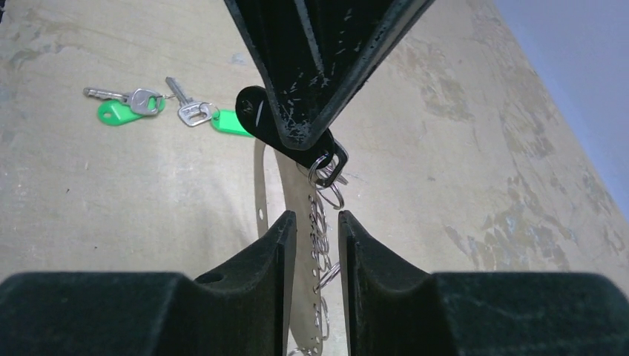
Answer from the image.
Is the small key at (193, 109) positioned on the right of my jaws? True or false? False
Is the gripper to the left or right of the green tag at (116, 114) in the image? Right
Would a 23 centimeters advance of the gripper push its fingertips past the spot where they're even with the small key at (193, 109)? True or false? True
